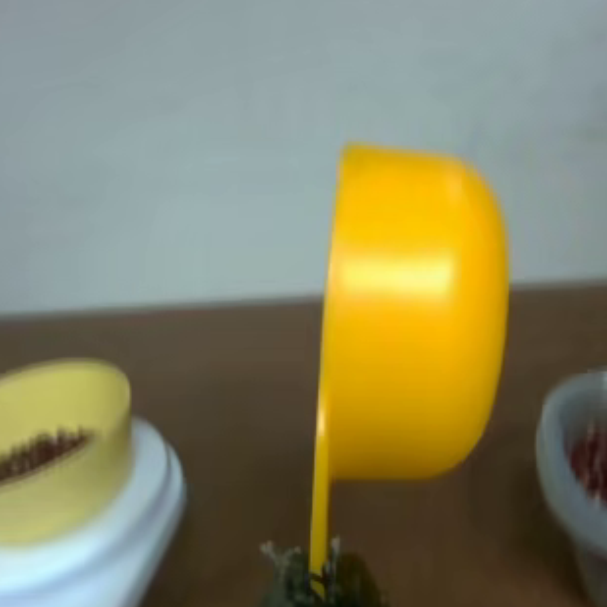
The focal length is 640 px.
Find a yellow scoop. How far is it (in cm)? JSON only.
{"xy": [417, 268], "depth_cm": 9.7}
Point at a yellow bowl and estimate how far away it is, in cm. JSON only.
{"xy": [67, 391], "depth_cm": 39.1}
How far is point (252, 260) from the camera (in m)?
0.650
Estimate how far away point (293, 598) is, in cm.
7.6
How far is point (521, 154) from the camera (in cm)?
55.7
